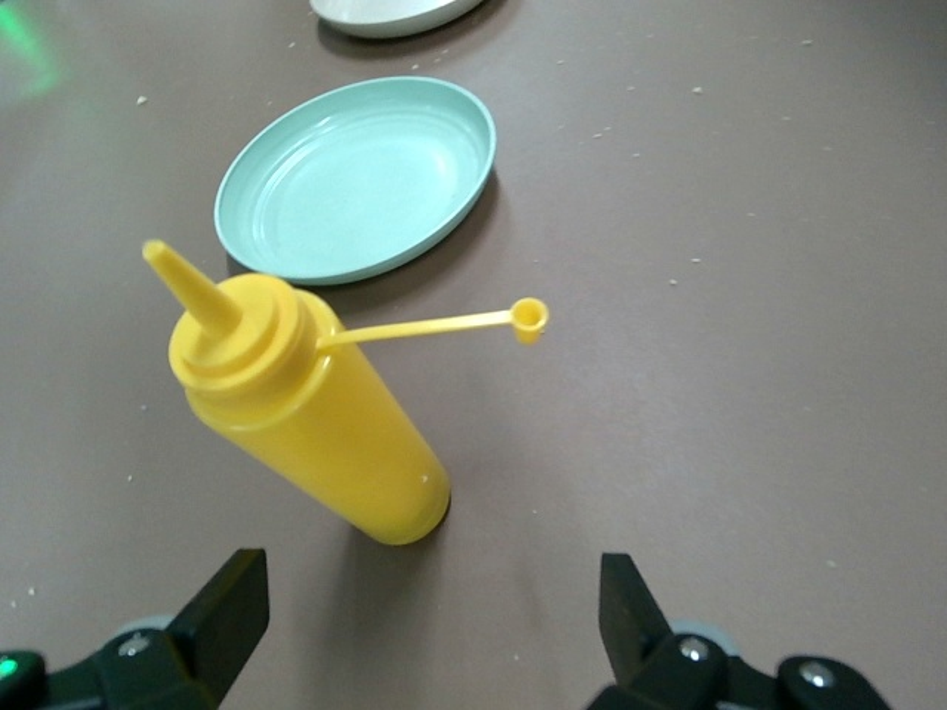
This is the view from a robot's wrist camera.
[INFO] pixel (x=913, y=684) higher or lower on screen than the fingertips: lower
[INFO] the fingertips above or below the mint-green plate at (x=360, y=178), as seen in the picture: below
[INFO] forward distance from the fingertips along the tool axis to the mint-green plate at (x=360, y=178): 0.265 m
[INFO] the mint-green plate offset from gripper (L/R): 0.070 m left
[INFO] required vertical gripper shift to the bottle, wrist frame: 0.045 m up
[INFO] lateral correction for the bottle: left
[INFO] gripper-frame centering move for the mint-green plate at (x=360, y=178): 0.070 m left and 0.158 m up
